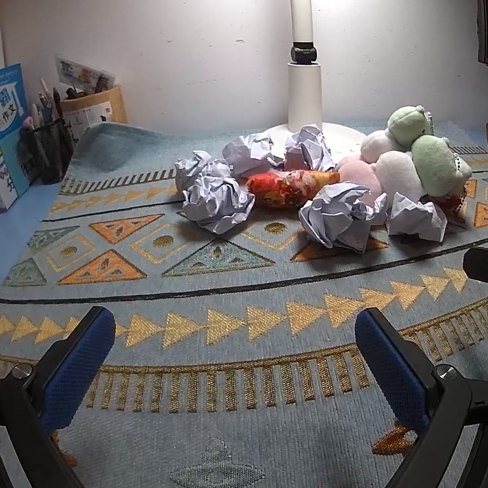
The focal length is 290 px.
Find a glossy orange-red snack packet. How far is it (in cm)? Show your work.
Location: (276, 189)
Edges: (293, 170), (293, 207)
Size in pixels = 207 - 170 = 37 px
True size ≈ 3.3 cm
Distance = focal length * true size / size in pixels = 290 * 3.3 / 37 = 25.9 cm
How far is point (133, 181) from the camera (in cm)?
35.9
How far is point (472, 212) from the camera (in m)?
0.237
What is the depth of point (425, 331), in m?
0.149
